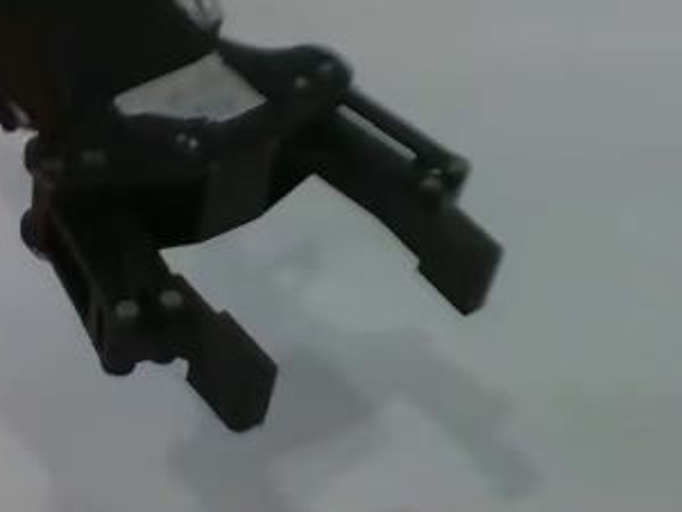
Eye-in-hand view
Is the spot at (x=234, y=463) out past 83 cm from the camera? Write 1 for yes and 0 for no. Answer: 0
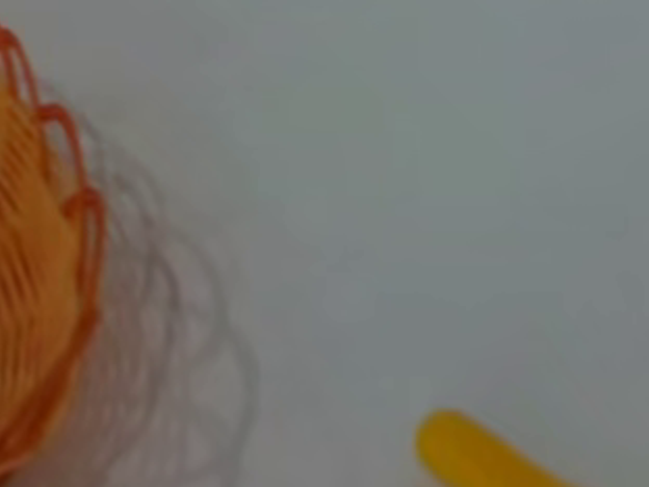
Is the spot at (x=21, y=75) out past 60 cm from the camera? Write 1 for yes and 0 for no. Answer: 0
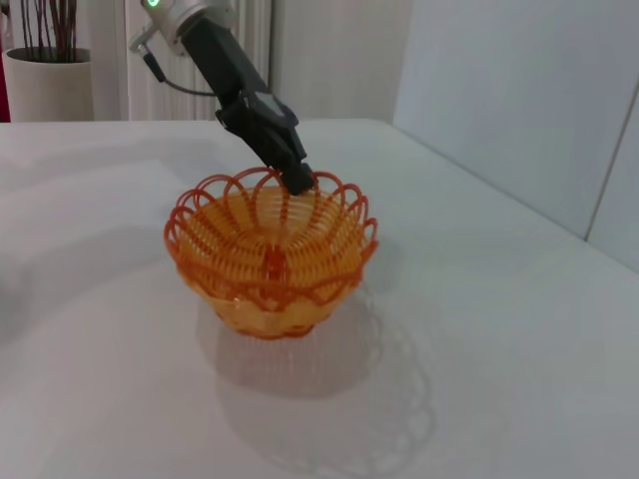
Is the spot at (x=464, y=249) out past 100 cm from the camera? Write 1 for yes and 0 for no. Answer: 0
